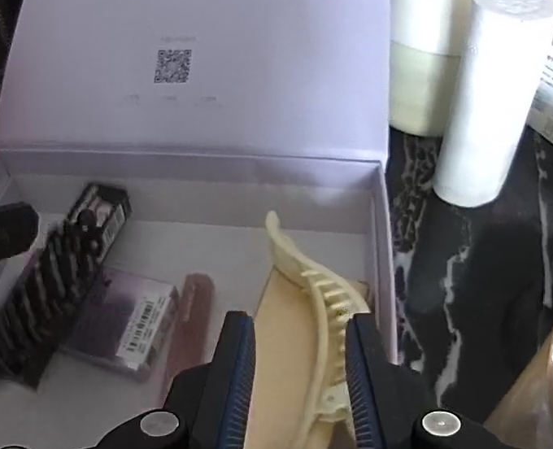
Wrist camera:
Question: Estimate how far from the lens the surface at (212, 100) is.
Answer: roughly 24.6 centimeters

Question: Distance of the surface at (481, 102) relative to the surface at (317, 310)?
Answer: roughly 14.1 centimeters

Question: Tell me if the surface at (494, 328) is nearer to the camera than 33 centimeters.
Answer: yes

Question: What depth would a depth sensor at the camera report for the surface at (237, 93)?
Answer: roughly 24.5 centimeters

Question: Now find how far the surface at (84, 103) is from the surface at (359, 329).
Answer: roughly 21.0 centimeters

Question: need distance the surface at (237, 93) to the surface at (212, 100)
Answer: roughly 1.3 centimeters

Question: If I'm looking through this camera, how far away is the surface at (481, 102)?
Answer: roughly 24.0 centimeters

